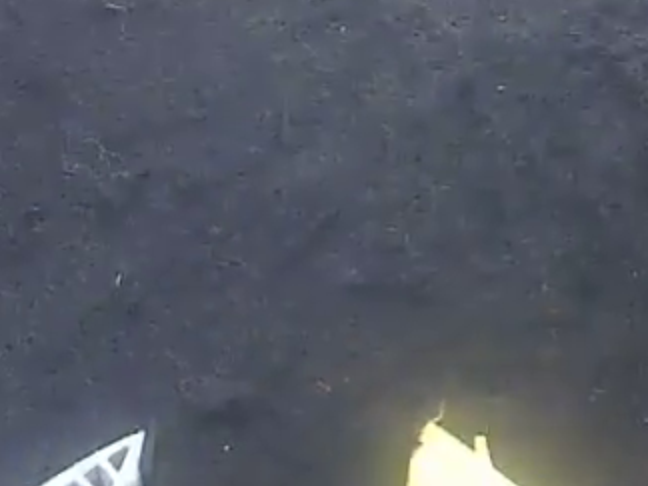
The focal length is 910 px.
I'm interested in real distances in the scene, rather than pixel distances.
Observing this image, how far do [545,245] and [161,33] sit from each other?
0.344 ft

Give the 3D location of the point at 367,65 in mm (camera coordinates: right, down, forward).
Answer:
(10, -44, 229)

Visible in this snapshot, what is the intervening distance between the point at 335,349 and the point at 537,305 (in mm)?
47

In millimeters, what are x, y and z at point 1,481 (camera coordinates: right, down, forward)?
(-61, 45, 167)

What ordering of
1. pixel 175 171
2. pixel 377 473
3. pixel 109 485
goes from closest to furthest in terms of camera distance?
pixel 109 485 < pixel 377 473 < pixel 175 171

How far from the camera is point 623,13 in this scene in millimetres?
251

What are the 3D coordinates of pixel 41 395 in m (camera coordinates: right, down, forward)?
(-0.056, 0.030, 0.176)

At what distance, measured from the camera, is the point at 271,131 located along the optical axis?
215mm

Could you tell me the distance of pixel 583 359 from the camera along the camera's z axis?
0.20 metres

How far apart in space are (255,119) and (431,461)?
0.370ft

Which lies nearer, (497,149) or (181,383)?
(181,383)

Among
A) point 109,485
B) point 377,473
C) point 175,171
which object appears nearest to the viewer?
point 109,485

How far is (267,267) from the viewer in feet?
0.65

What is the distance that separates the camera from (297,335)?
0.623 feet

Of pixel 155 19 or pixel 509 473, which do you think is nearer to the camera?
pixel 509 473

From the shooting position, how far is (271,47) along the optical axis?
0.23 metres

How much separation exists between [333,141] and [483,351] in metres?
0.06

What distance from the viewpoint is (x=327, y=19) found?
23.4cm

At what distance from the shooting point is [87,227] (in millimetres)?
195

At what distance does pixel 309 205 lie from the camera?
20.6 centimetres

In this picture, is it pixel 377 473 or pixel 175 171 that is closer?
pixel 377 473

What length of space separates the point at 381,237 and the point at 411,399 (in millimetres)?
38

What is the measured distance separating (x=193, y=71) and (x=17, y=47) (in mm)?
43
